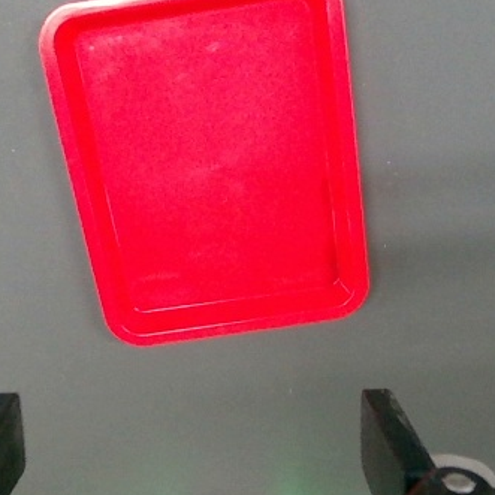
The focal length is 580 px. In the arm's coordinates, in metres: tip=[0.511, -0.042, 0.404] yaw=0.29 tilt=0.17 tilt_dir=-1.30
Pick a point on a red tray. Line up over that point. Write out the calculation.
Red tray: pixel (201, 94)
Where the gripper would land: (220, 164)
Gap right in the image ≈ -0.017 m
Gap up in the image ≈ 0.067 m
Image right, in the arm's axes = (cos(yaw), sin(yaw)) = (cos(0.29), sin(0.29)) = (0.958, 0.286)
Image up, in the arm's axes = (-sin(yaw), cos(yaw)) = (-0.286, 0.958)
Move = gap right · image right + gap up · image up = -0.017 · (0.958, 0.286) + 0.067 · (-0.286, 0.958) = (-0.035, 0.059) m
Goal = tip + move = (0.511, -0.042) + (-0.035, 0.059) = (0.476, 0.017) m
Distance to move = √((-0.035)² + 0.059²) = 0.069 m
Already lined up (within 0.02 m)? 0.069 ≥ 0.02, so no
